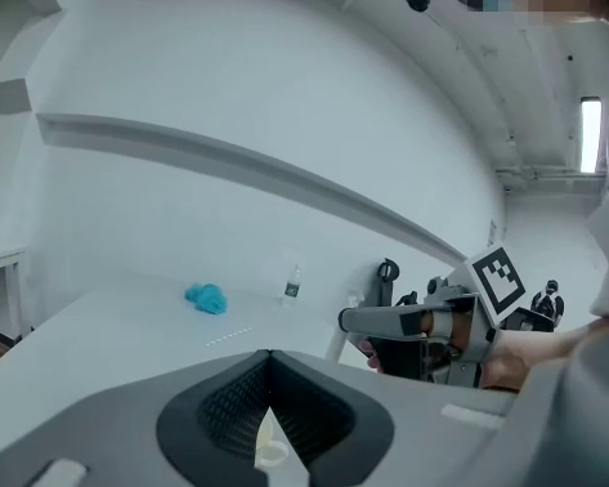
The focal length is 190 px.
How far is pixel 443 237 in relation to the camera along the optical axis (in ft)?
5.60

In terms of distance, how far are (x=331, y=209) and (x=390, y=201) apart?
42.6 centimetres

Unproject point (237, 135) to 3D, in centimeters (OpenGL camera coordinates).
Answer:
(-30.5, 53.1, -85.1)

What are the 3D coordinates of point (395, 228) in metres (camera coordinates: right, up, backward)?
(0.747, 0.126, -1.571)

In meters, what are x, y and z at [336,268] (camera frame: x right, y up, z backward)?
(0.227, -0.173, -1.364)

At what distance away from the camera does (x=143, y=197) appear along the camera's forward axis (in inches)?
31.17

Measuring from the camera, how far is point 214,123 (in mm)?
795

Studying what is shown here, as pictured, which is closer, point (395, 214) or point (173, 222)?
point (173, 222)

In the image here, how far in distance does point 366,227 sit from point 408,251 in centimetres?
57.5

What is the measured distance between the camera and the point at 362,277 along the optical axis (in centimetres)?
148.5

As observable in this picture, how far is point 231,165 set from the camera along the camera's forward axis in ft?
3.22

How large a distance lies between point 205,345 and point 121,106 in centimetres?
113.5

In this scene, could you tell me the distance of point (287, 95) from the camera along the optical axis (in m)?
0.94

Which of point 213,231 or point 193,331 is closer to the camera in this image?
point 193,331

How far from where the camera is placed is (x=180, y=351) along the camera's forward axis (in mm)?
370

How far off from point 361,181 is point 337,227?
330mm

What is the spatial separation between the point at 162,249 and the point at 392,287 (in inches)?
68.12

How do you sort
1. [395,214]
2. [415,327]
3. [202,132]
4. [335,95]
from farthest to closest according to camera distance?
[395,214] > [335,95] > [202,132] > [415,327]

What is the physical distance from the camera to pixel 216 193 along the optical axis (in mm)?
965

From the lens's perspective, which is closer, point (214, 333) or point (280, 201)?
point (214, 333)

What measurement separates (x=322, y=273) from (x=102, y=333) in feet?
3.94

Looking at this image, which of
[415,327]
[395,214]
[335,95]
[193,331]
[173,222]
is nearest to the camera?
[415,327]

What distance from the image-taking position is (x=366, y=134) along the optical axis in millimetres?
1188
